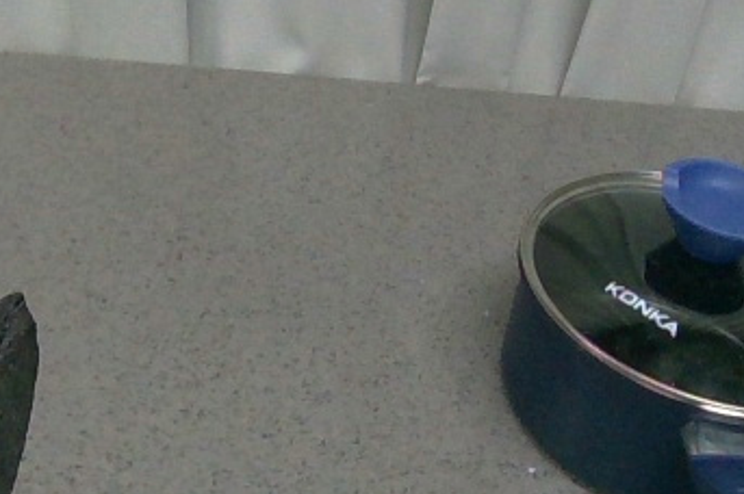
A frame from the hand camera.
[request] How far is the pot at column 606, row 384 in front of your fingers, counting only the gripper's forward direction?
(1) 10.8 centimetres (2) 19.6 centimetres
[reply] (2)
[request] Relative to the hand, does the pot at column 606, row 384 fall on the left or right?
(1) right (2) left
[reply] (1)
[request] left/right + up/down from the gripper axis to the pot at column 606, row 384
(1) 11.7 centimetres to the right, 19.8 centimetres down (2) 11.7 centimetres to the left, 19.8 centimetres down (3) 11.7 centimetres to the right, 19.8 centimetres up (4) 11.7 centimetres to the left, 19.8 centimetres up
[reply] (1)
